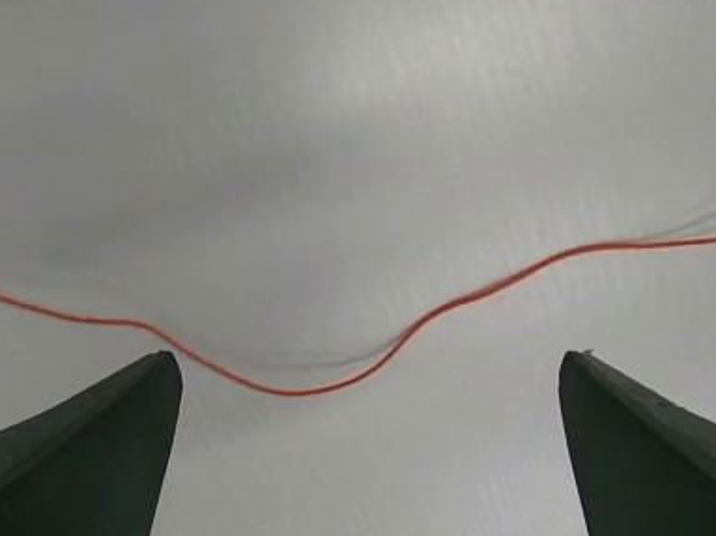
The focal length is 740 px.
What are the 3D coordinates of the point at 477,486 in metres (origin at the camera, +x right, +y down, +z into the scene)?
(0.047, 0.086, 0.285)

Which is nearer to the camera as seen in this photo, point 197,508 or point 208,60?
point 208,60

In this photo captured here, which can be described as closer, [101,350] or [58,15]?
[58,15]

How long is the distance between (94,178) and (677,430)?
19.8 cm

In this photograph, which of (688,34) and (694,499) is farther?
(688,34)

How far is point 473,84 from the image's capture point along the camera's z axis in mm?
243

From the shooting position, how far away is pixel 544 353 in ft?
0.893

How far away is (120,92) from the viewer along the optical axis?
0.234 metres

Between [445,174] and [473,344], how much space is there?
0.064 m

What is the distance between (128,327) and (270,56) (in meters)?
0.103

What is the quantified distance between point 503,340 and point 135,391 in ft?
0.561

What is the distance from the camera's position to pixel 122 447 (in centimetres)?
11.8

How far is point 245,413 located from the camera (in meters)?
0.267

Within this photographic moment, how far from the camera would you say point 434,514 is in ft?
0.939

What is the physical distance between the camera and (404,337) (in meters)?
0.265

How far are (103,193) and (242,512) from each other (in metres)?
0.129

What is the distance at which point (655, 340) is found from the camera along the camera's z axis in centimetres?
27.6

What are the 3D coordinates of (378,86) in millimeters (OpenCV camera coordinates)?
(7, -59, 241)

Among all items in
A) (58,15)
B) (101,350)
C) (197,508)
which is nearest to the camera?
(58,15)

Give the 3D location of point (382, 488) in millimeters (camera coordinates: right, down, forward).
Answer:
(9, 85, 281)

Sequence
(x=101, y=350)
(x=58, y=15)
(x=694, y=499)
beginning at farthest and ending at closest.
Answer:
(x=101, y=350) → (x=58, y=15) → (x=694, y=499)

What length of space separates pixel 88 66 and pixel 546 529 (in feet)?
0.793

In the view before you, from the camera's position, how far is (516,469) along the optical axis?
28.4 cm
